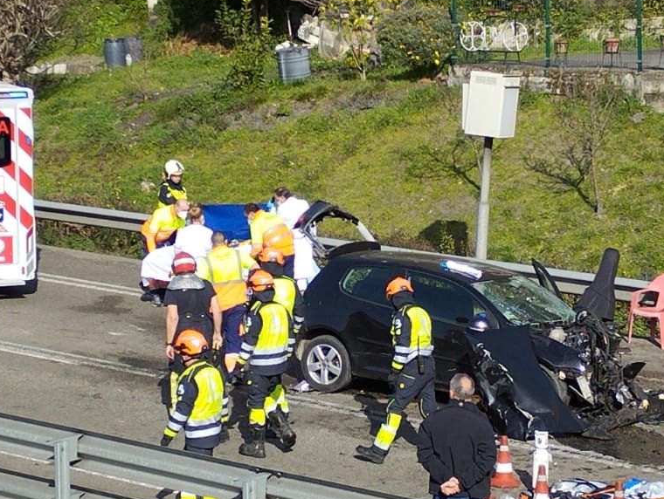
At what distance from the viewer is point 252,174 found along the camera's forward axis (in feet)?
84.2

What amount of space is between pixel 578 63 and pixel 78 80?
11.4 metres

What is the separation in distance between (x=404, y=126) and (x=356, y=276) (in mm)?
10978

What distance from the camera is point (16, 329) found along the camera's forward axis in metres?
17.7

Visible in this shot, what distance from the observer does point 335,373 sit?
1538 centimetres

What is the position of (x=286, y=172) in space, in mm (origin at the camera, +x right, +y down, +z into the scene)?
(-741, -1249, 25481)

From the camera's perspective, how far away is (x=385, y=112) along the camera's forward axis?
26.6 meters

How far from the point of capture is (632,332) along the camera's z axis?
58.5 feet

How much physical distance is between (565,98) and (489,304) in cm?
1159

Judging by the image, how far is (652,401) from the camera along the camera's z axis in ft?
48.0

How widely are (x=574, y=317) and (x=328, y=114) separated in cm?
1317

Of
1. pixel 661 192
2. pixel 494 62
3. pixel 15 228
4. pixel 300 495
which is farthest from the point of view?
pixel 494 62

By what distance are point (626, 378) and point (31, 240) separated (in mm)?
7678

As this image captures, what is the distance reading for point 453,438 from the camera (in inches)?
406

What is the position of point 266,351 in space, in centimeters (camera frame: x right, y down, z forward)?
(-54, 83, 1283)

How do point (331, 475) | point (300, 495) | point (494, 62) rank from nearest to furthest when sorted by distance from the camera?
point (300, 495), point (331, 475), point (494, 62)

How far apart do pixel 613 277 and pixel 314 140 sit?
1037 cm

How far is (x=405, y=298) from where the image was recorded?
43.9 feet

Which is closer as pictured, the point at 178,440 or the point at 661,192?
the point at 178,440

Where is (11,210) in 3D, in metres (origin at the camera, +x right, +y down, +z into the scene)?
(-3.75, -0.46, 18.42)

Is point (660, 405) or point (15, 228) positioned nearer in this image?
point (660, 405)

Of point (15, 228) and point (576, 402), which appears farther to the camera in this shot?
point (15, 228)

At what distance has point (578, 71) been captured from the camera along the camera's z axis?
2567 cm
